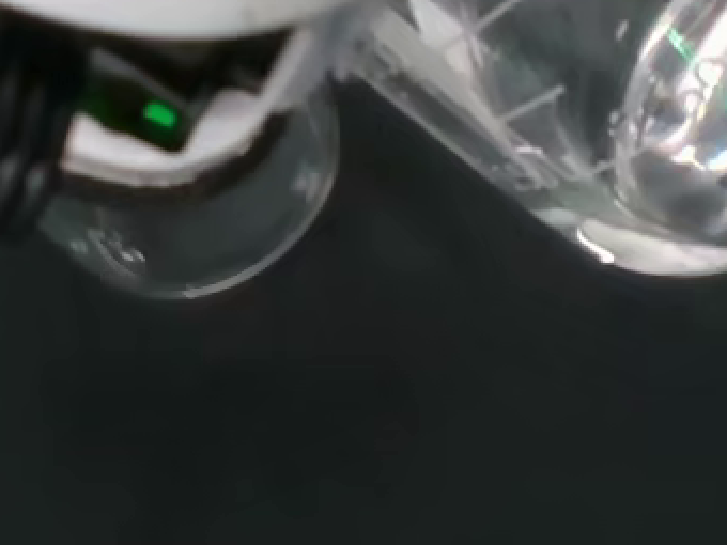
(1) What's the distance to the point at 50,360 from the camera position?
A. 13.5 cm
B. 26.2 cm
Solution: B
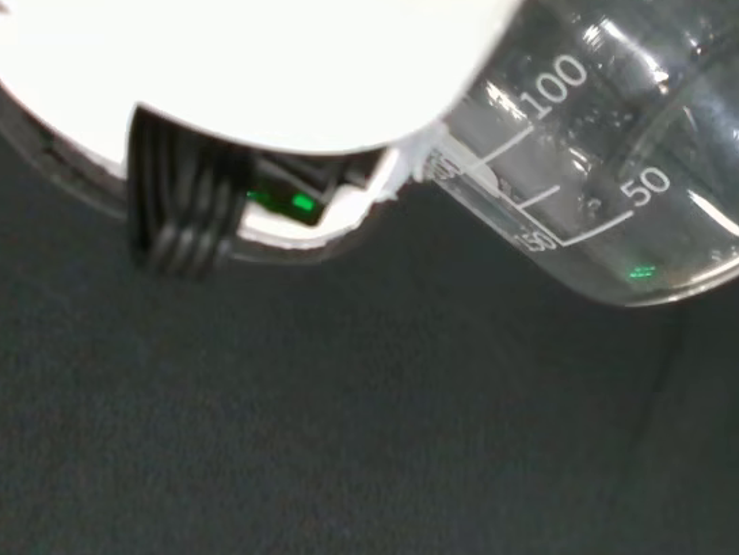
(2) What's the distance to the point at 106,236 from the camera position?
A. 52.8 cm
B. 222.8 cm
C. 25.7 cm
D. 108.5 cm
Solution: C
